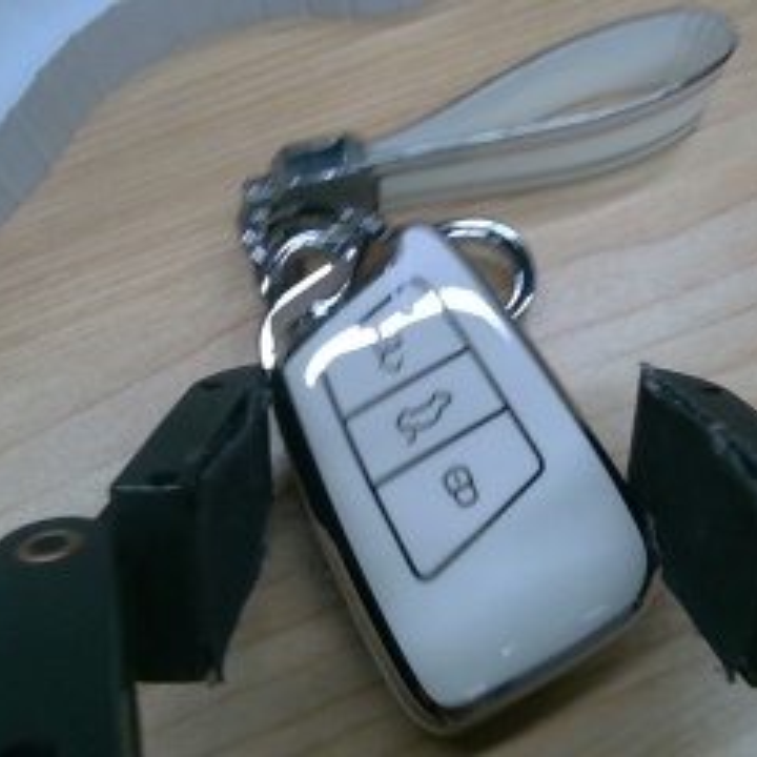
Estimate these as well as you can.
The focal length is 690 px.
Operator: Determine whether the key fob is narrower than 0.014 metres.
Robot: no
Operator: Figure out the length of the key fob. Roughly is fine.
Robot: 0.05 metres
